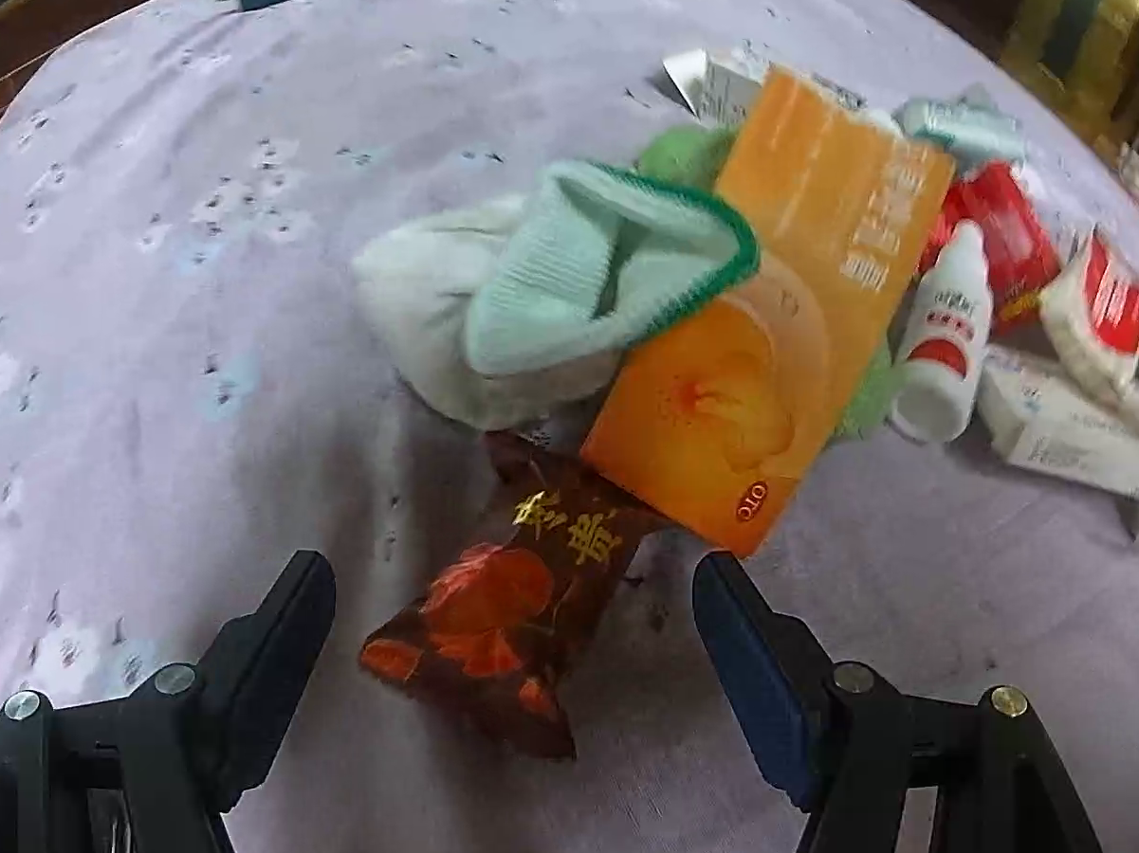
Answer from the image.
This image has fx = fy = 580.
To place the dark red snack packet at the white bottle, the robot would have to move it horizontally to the right in the image.
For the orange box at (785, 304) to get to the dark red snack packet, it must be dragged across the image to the left.
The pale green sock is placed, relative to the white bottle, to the left in this shot.
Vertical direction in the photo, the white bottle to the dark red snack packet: down.
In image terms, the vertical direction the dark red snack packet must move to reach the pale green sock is up.
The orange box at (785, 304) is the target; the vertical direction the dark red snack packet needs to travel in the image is up.
